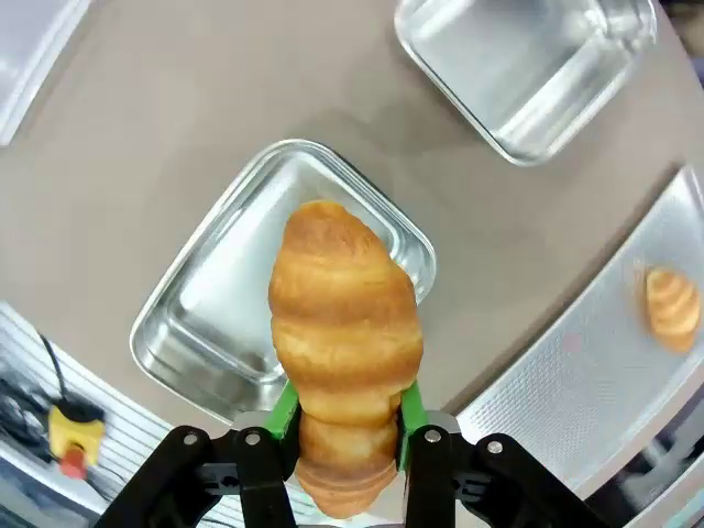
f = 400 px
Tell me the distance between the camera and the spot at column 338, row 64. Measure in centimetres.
23.0 cm

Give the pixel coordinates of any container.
column 209, row 319

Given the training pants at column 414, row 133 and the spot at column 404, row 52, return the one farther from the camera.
This photo doesn't show any training pants.

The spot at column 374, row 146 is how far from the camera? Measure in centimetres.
25.5 cm

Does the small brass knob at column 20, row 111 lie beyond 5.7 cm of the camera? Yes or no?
I can't tell, because I don't see any small brass knob.

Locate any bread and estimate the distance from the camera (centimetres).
column 342, row 319, 11.2 cm

